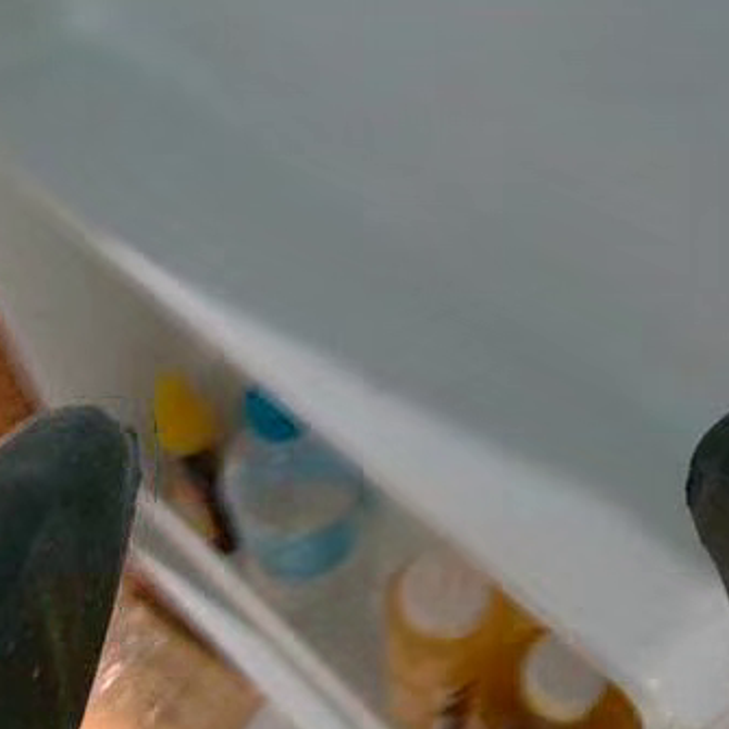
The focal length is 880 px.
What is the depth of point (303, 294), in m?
0.26
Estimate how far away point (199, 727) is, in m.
0.79
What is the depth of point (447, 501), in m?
0.23
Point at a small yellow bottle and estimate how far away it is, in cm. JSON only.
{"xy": [442, 606], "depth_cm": 37.1}
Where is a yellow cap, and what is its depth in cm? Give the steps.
Position in the image: (186, 429)
Endpoints: (186, 379), (186, 455)
Apparent size = 455 − 379 = 76 px
True size ≈ 4.4 cm
Depth = focal length × true size ÷ apparent size = 880 × 4.4 ÷ 76 = 50.9 cm
